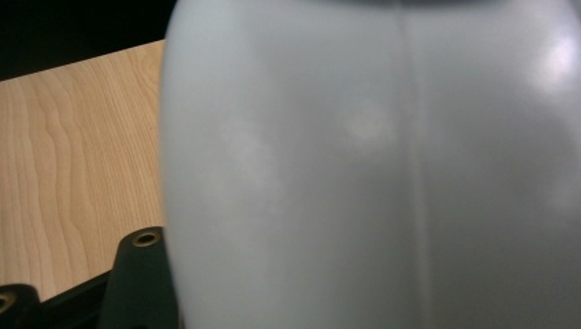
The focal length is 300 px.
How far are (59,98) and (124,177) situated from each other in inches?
6.54

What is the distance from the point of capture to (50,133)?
31.0cm

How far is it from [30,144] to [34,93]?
0.303ft

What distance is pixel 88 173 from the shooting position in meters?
0.276

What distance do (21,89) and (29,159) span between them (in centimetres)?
13.2

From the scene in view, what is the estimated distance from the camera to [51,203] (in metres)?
0.255

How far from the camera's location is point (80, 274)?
0.708 feet

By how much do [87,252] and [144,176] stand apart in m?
0.076

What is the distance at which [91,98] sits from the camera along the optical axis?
0.346m

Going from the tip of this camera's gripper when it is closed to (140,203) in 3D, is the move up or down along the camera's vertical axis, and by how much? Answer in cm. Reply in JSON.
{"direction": "down", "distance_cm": 2.7}

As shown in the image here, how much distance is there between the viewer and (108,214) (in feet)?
0.812

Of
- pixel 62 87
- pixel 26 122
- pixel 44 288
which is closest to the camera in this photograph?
pixel 44 288

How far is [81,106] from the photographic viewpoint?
0.337 metres

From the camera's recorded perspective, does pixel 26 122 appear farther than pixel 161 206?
Yes

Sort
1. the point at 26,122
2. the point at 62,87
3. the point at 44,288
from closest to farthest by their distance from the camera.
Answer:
the point at 44,288 < the point at 26,122 < the point at 62,87

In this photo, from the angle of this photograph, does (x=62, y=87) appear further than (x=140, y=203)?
Yes

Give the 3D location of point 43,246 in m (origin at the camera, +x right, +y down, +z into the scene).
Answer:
(-0.192, 0.064, 0.230)

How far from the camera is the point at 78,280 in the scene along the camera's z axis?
0.213 m

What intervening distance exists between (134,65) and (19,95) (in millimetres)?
132

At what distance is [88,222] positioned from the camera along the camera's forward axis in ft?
0.797

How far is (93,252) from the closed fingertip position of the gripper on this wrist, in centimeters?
20.5

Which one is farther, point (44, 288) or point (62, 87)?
point (62, 87)

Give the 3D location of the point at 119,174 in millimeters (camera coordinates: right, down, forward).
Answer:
(-157, 10, 274)

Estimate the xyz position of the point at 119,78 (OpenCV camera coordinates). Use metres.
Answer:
(-0.212, -0.107, 0.370)

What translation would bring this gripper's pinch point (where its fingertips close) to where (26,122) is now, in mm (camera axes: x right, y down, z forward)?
(-295, -52, 209)

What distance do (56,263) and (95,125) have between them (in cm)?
15.4
